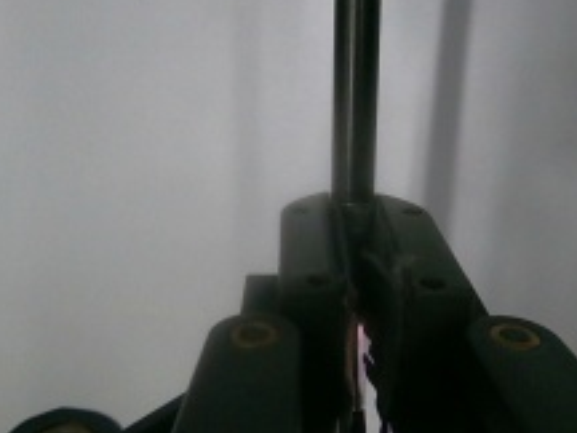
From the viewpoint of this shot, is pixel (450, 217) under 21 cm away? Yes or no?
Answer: Yes
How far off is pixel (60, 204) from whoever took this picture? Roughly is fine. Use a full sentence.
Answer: In camera coordinates, pixel (60, 204) has a depth of 18 cm.
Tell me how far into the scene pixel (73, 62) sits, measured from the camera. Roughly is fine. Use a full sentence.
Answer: Pixel (73, 62) lies at roughly 17 cm from the camera.
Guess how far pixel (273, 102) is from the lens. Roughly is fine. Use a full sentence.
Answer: Pixel (273, 102) appears at a camera distance of 17 cm.
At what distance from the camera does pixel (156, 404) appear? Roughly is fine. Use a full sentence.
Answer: Pixel (156, 404) is at a depth of 19 cm.
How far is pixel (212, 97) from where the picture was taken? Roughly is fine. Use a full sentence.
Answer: From where the picture was taken, pixel (212, 97) is about 17 cm away.
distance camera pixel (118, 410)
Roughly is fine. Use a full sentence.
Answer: Pixel (118, 410) has a depth from the camera of 19 cm.
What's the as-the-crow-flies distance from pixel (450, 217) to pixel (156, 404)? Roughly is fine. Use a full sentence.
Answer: The distance from pixel (450, 217) to pixel (156, 404) is 11 cm.
